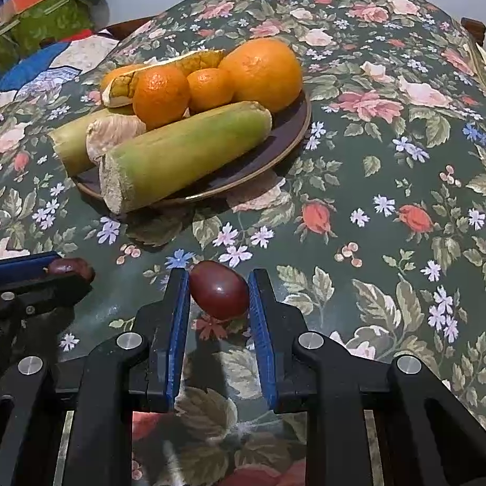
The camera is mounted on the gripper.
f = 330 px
In the real world, how wide is the small orange at pixel (161, 95)? Tell me briefly.

roughly 3.4 cm

What depth would a depth sensor at the camera report for the small orange at pixel (161, 95)? Tell me briefly.

It's about 17.2 cm away.

In this picture, how far from the camera is the plate at pixel (290, 124)? Tell me briefly.

22.0 cm or so.

